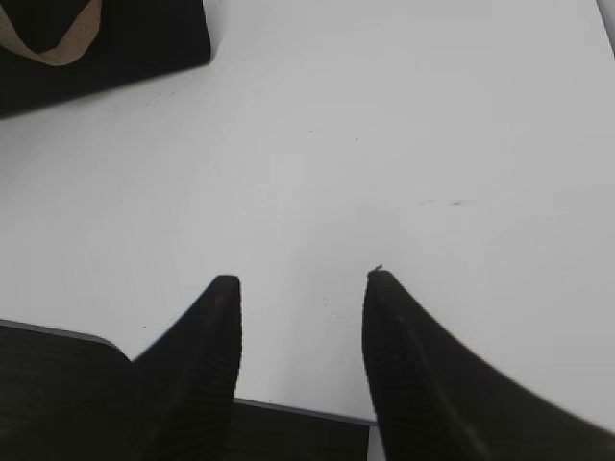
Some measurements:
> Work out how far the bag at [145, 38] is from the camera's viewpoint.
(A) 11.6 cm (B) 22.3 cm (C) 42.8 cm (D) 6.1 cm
C
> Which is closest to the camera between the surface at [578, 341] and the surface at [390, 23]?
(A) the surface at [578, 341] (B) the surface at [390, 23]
A
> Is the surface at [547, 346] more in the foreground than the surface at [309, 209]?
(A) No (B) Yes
B
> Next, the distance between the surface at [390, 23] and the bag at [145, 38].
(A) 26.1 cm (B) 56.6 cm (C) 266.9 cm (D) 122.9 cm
A
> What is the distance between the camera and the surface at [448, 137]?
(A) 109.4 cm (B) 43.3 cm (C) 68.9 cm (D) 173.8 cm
B
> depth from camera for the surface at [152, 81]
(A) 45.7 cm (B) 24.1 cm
A
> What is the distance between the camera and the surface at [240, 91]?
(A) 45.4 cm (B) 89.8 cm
A
